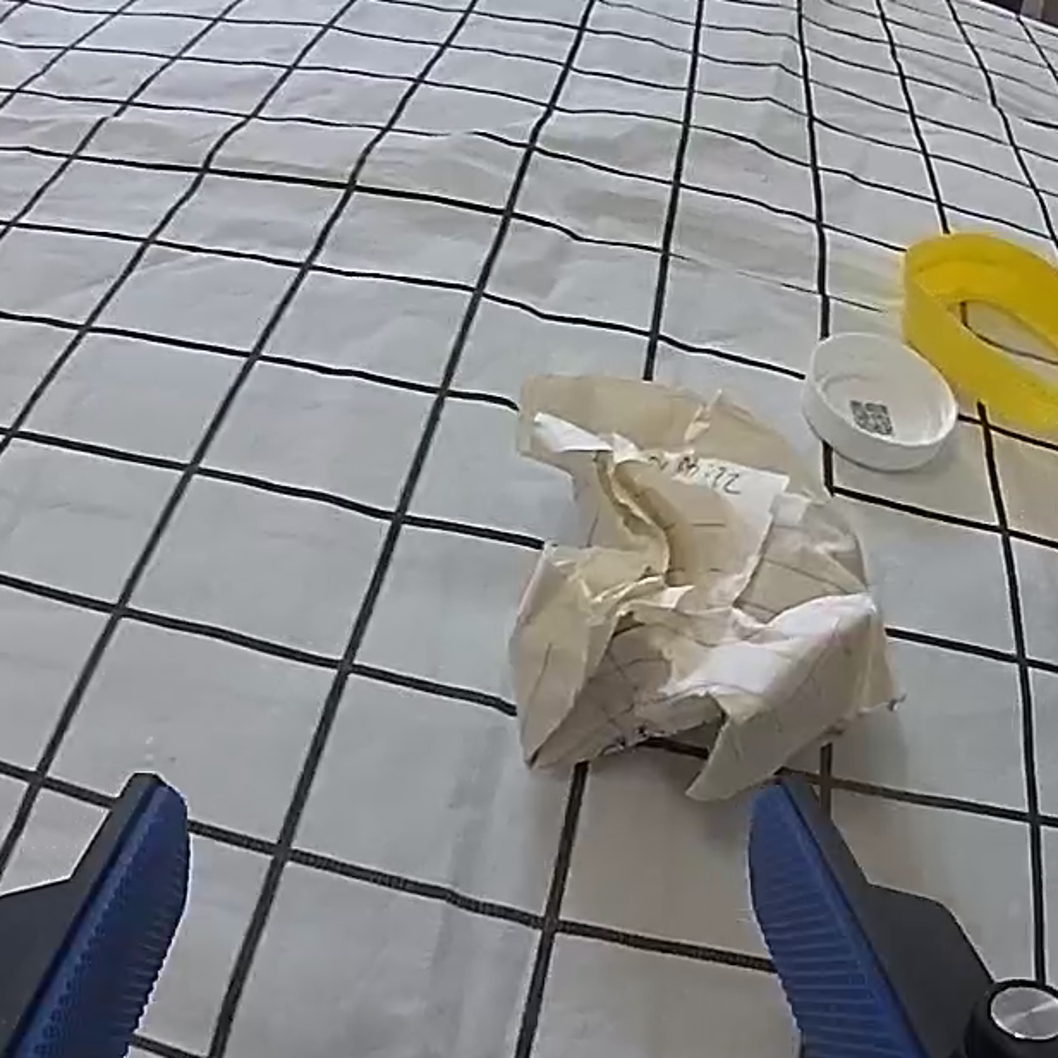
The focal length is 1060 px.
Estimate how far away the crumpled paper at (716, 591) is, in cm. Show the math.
Physical size ≈ 5.6 cm
Opposite edges: (528, 583), (870, 598)
Size in pixels = √((870 - 528)² + (598 - 583)²) = 342 px
Depth = focal length · physical size / size in pixels = 1060 · 5.6 / 342 = 17.4 cm
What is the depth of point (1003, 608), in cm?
21.9
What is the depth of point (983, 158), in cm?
35.9
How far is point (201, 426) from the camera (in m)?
0.232
